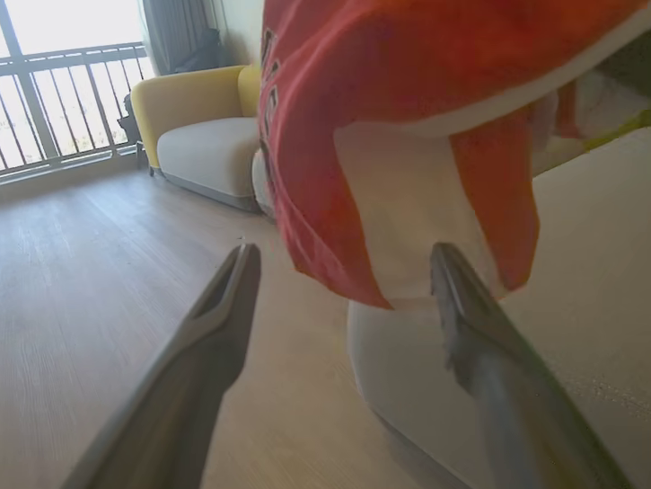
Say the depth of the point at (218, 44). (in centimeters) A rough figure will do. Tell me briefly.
The point at (218, 44) is at a depth of 320 cm.

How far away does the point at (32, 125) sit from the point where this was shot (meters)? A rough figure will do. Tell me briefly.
The point at (32, 125) sits 2.98 m from the camera.

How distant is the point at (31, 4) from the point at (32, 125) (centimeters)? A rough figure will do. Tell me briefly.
From the point at (32, 125) to the point at (31, 4) it is 77 cm.

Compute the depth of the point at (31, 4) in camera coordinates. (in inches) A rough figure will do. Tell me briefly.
Relative to the camera, the point at (31, 4) sits at a depth of 109 in.

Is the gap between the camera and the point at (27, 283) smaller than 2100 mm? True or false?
true

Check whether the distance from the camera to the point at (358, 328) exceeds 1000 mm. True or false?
false

